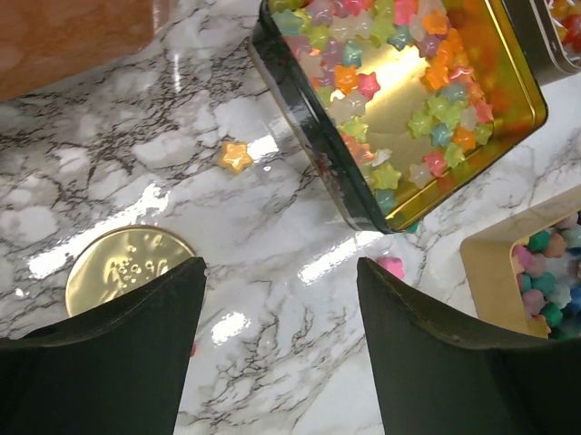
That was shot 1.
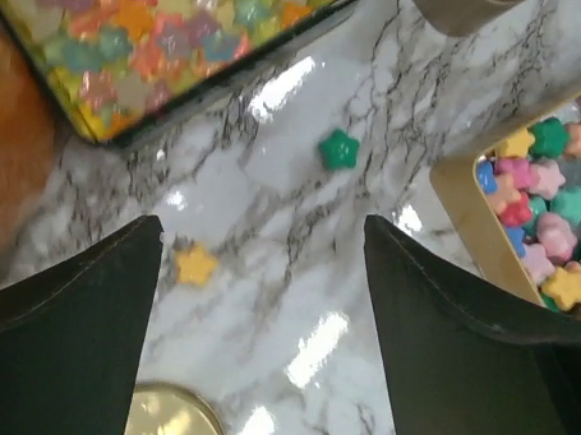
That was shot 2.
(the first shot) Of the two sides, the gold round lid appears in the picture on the left.
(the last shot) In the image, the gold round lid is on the left.
